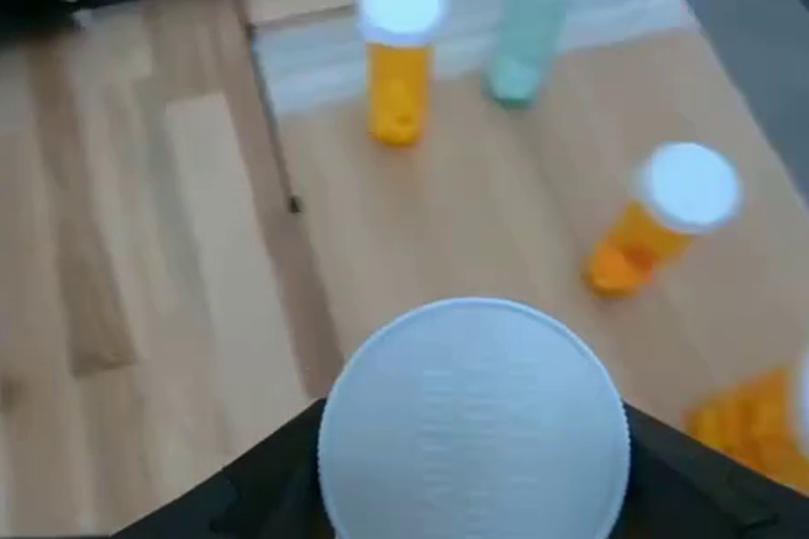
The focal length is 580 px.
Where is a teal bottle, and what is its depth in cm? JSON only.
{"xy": [520, 68], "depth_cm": 22.2}
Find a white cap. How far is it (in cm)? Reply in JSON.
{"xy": [475, 429], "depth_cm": 8.3}
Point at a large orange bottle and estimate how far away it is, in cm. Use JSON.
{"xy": [400, 106], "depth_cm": 21.3}
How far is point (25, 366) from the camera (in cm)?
34.4
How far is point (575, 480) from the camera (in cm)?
8.1
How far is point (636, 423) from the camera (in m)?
0.090
